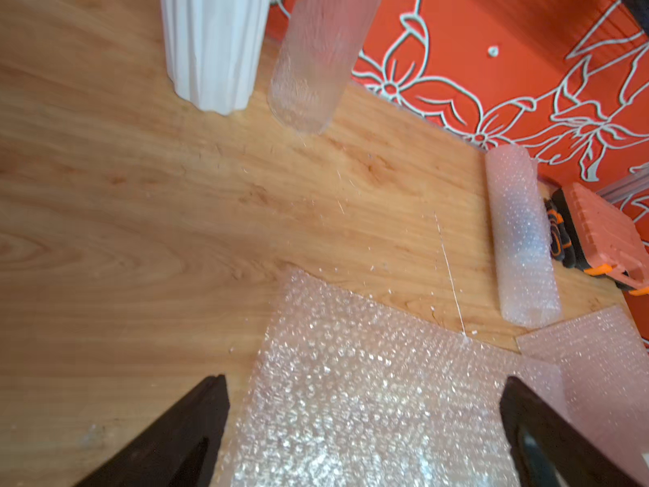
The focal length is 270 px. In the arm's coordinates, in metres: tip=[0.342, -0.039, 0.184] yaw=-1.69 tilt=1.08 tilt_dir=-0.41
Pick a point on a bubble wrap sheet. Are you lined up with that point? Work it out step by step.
Bubble wrap sheet: pixel (373, 403)
Going straight down, the gripper lands at: (270, 401)
Gap right in the picture ≈ 0.096 m
Gap up in the picture ≈ -0.001 m
Picture right, in the arm's axes = (cos(yaw), sin(yaw)) = (cos(-1.69), sin(-1.69)) = (-0.119, -0.993)
Picture up, in the arm's axes = (-sin(yaw), cos(yaw)) = (0.993, -0.119)
Move = gap right * picture right + gap up * picture up = 0.096 * (-0.119, -0.993) + (-0.001) * (0.993, -0.119) = (-0.012, -0.095) m
Goal = tip + move = (0.342, -0.039) + (-0.012, -0.095) = (0.330, -0.134) m
Length of the move = sqrt((-0.012)^2 + (-0.095)^2) = 0.096 m
Lined up (within 0.02 m)? 0.096 >= 0.02, so no
